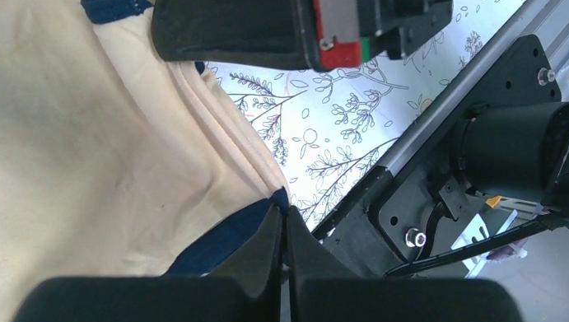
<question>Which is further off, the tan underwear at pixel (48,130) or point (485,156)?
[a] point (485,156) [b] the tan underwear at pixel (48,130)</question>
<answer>a</answer>
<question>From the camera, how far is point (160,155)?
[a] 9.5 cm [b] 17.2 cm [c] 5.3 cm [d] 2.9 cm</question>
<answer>b</answer>
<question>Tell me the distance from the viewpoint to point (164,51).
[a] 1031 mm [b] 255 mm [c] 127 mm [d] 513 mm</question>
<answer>c</answer>
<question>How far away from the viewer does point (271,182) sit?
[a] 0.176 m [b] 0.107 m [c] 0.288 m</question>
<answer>a</answer>
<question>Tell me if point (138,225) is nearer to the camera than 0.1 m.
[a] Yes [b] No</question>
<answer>b</answer>
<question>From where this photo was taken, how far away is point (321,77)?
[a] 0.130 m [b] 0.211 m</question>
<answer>b</answer>
